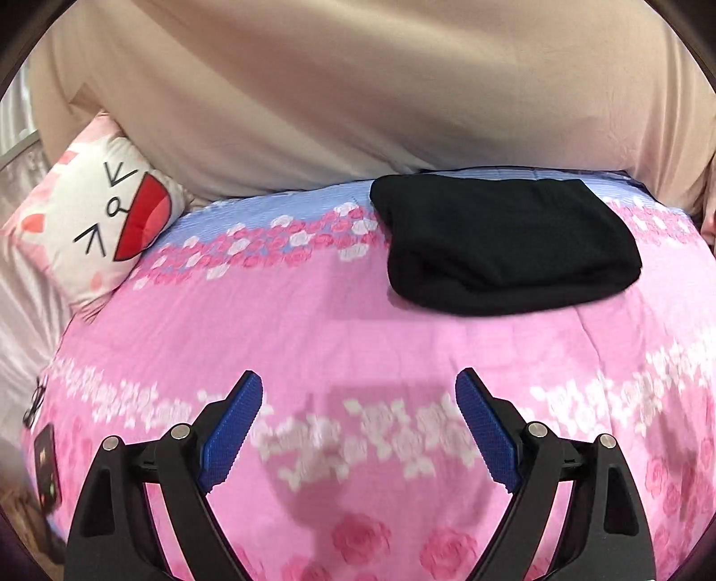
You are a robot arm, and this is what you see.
- Work out how far the black pants located at (506,242) is from the camera's viewpoint.
- 0.229 meters
- Depth of the pink floral bedspread located at (313,322) from the viewer?
- 0.259 meters
- is the beige curtain located at (358,90) nearer to camera compared to the spot at (276,381)
- no
- From where this photo was taken, how far away is the spot at (348,316)?
- 0.257 meters
- Kindly provide the distance between the spot at (467,85) and the pink floral bedspread located at (313,322).
- 0.330 meters
- Could you estimate how far the spot at (205,445) is from the camera?
- 0.065 meters
